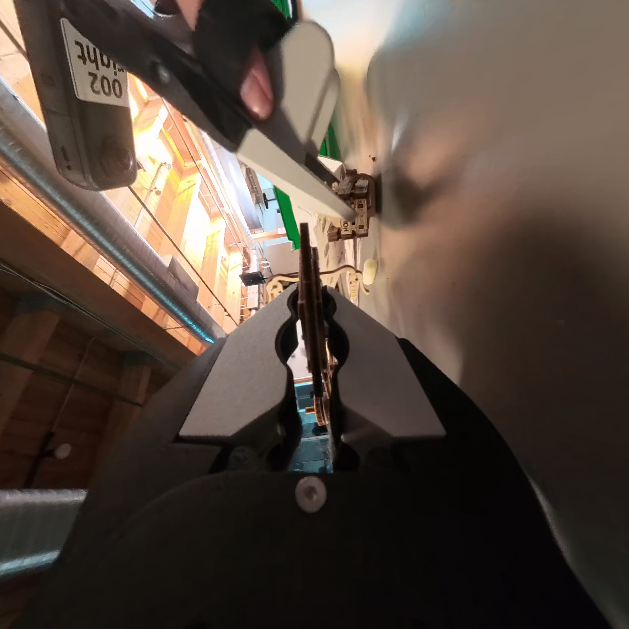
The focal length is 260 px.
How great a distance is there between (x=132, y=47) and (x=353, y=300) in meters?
0.162

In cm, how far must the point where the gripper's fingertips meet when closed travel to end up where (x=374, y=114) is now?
9.5

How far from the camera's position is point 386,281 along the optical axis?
0.172 meters

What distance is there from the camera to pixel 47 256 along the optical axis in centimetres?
214.4

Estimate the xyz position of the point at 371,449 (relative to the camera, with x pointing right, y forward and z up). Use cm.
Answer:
(1.3, 6.2, -3.2)

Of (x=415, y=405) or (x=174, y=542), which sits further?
(x=415, y=405)

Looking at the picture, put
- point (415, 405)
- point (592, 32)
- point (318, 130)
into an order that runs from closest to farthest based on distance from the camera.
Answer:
point (592, 32) < point (415, 405) < point (318, 130)

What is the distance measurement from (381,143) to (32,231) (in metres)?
2.988

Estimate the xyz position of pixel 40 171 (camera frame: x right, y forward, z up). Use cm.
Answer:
(-201.5, 194.0, 104.9)

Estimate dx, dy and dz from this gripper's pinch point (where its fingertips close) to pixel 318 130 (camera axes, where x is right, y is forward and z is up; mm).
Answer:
(2, 20, 105)

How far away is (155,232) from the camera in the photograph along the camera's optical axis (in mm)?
4492

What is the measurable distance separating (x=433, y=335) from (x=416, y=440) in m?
0.055

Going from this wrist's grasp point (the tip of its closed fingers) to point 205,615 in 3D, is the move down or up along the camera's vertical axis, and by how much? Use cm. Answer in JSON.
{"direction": "down", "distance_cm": 5.8}

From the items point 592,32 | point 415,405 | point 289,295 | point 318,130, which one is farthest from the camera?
point 318,130

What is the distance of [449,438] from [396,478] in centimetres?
2.0

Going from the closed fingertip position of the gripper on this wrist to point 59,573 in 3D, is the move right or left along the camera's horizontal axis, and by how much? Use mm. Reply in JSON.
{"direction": "left", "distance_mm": 43}

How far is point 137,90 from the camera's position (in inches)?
184.60

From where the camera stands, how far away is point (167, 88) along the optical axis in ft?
0.353

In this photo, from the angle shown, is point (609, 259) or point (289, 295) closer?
point (609, 259)

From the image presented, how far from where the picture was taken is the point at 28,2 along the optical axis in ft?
0.384

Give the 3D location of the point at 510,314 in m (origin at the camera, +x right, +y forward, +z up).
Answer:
(0.044, 0.059, 0.000)

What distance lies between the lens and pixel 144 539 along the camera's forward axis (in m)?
0.044

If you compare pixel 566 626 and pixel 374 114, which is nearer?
pixel 566 626

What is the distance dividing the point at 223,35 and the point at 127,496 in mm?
155

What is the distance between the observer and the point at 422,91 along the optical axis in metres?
0.081

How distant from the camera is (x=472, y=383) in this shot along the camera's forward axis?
82mm

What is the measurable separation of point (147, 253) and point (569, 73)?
345.7 centimetres
